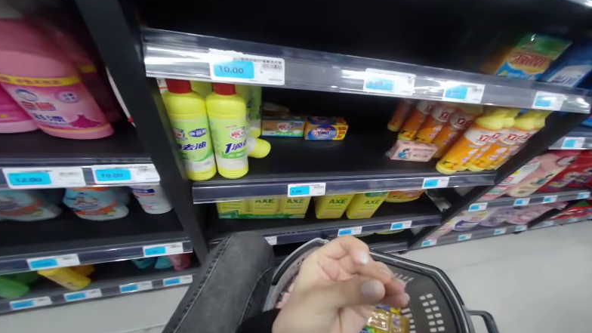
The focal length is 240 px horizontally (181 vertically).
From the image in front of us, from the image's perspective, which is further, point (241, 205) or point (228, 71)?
point (241, 205)

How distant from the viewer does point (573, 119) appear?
454 mm

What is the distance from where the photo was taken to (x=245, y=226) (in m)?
0.765

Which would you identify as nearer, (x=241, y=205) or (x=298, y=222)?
(x=241, y=205)

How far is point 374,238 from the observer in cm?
110.1

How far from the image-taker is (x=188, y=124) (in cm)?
37.4

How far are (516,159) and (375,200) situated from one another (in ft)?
1.355

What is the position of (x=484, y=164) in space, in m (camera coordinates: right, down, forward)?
(0.514, -0.008, 0.594)

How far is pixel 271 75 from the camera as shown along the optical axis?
288 millimetres

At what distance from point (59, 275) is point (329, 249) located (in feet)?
3.146

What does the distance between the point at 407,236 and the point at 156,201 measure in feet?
3.139

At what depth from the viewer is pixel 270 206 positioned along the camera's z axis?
690 millimetres

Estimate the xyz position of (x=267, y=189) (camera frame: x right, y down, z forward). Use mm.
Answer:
(-101, 115, 938)

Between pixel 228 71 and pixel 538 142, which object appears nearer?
pixel 228 71

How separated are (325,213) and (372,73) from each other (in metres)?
0.562

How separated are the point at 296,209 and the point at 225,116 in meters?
0.428

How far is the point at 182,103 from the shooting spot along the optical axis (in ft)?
1.144

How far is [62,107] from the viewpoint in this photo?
391 mm

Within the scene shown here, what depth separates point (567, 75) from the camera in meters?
0.512

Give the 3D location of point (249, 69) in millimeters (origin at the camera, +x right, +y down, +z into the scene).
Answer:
(-51, -146, 282)

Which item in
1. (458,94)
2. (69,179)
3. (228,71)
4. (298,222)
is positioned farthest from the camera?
(298,222)

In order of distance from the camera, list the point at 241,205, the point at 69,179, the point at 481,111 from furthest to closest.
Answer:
1. the point at 241,205
2. the point at 481,111
3. the point at 69,179

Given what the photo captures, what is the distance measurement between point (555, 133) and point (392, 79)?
0.519 meters
